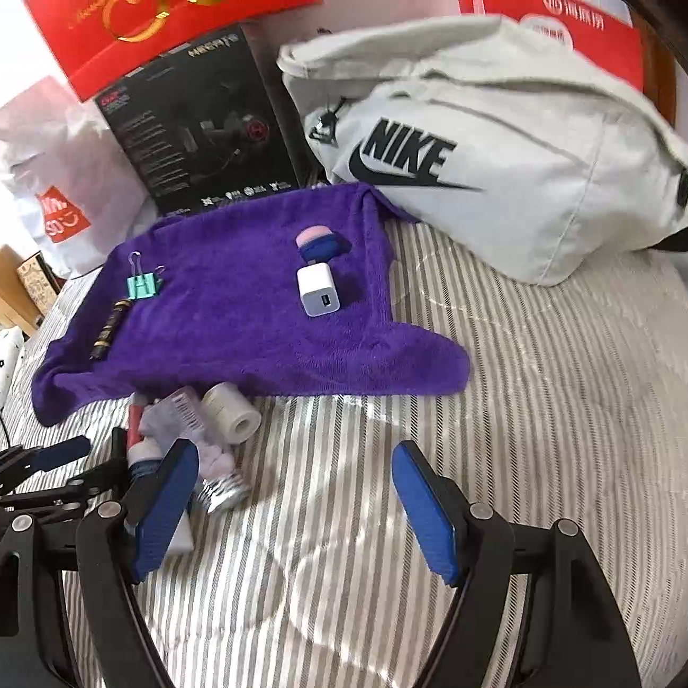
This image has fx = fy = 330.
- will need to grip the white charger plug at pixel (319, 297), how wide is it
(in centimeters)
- Approximately 2.5cm.
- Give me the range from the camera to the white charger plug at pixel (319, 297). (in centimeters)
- 23.2cm from the camera.
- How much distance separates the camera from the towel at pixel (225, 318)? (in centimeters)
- Estimated at 27.5cm.
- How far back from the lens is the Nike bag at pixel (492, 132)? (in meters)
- The depth is 0.149m.
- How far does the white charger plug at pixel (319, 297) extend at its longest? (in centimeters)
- About 3.9cm.
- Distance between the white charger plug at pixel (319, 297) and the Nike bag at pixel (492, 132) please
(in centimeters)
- They're about 17.9cm apart.
